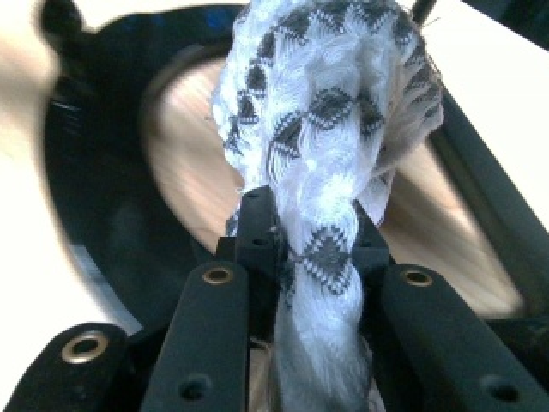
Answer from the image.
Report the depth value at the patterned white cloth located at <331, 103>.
Roughly 7.6 cm.
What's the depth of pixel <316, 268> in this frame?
Roughly 7.1 cm.
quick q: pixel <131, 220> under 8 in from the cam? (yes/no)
Yes.
